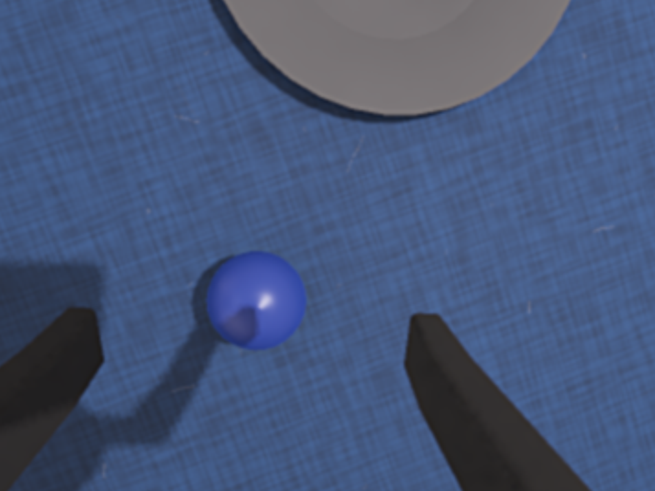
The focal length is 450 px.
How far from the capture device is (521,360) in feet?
1.050

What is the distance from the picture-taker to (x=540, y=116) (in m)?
0.312

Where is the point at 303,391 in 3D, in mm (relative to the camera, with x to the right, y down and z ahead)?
(-16, 95, 295)

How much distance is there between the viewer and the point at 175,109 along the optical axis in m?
0.270

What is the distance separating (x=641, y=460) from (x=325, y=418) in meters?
0.230

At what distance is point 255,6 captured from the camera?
0.858 feet

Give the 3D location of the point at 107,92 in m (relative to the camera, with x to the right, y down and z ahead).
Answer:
(-0.133, -0.092, 0.263)

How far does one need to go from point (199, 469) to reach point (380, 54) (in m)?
0.288

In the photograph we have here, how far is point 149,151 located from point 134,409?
16.3cm

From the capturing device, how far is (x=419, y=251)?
0.303m

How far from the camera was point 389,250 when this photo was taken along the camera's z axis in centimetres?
29.9

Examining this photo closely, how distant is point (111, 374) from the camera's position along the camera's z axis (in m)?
0.272

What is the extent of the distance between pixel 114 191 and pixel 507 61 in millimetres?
252

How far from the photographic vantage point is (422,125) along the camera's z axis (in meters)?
0.298
